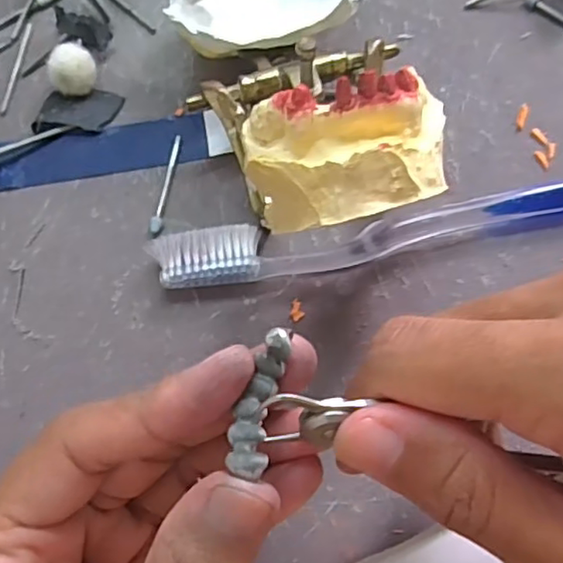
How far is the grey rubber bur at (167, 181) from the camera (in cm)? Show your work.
Edges: (177, 135), (154, 238)
Real size ≈ 4.1 cm
Size in pixels = √((177 − 154)² + (238 − 135)²) = 106 px
Focal length ≈ 610 px
Distance from the camera = focal length × real size / size in pixels = 610 × 4.1 / 106 = 23.6 cm
